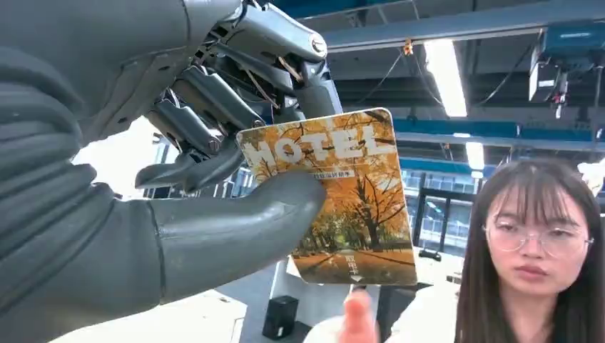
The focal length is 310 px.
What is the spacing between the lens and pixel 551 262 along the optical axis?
0.46 meters
